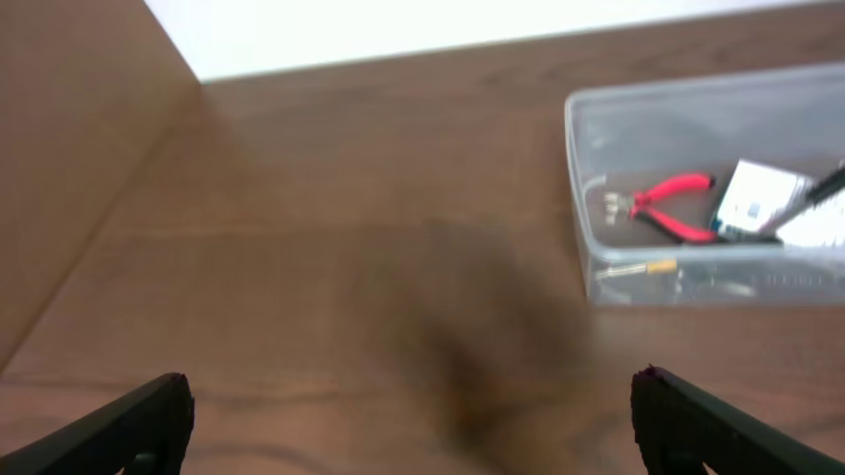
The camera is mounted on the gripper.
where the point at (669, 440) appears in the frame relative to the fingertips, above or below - below
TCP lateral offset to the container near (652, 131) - right 222 millimetres
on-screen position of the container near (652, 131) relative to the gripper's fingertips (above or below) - above
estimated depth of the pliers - 416 millimetres
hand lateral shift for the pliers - right 259 millimetres
